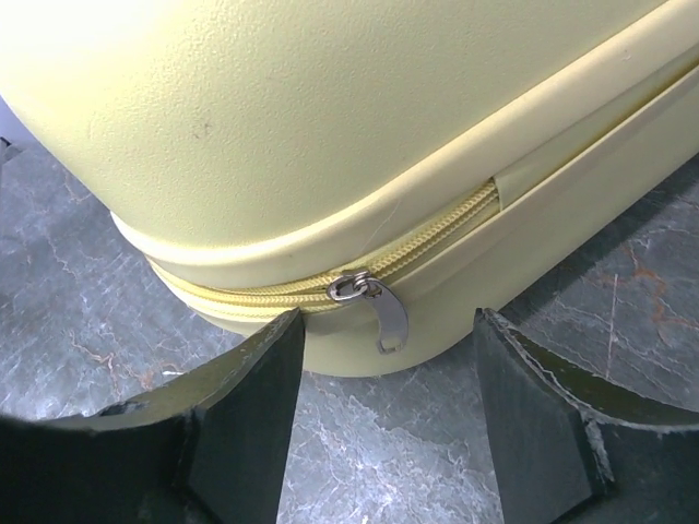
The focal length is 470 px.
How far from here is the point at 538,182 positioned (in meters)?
0.145

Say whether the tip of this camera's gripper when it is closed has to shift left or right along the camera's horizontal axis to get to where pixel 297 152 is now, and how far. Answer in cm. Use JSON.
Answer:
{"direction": "left", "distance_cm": 2.5}

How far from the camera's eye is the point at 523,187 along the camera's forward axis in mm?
143

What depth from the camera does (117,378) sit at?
0.335m

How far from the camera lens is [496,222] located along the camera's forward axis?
5.76 inches

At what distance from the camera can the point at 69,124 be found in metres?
0.125

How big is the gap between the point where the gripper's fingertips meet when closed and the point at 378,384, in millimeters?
112

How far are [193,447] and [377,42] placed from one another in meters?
0.089

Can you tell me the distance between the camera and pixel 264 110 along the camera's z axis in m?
0.112

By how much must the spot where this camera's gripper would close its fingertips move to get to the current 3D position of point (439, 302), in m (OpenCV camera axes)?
(0.021, -0.002, 0.025)

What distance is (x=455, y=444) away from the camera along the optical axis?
0.216 metres

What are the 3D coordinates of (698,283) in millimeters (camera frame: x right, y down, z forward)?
(167, 10, 210)

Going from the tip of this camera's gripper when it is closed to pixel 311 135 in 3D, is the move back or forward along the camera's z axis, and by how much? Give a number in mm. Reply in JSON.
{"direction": "back", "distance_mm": 32}

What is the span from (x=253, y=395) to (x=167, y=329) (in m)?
0.269

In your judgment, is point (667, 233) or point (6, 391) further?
point (6, 391)

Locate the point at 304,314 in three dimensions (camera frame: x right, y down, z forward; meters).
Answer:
(-0.014, 0.016, 0.149)

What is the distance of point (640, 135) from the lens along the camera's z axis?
6.31 inches

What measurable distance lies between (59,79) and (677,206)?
10.63 inches

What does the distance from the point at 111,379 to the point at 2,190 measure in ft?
1.304

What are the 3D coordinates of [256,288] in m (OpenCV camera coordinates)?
(-0.029, 0.008, 0.151)

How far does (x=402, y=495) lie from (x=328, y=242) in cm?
14.1

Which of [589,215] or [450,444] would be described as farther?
[450,444]

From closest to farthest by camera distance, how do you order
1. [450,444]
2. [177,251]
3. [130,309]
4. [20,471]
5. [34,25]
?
[20,471] < [34,25] < [177,251] < [450,444] < [130,309]

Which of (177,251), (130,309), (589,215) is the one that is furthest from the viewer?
(130,309)

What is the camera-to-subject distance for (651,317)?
210 mm

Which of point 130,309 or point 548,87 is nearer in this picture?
point 548,87

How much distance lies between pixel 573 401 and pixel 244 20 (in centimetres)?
9.7
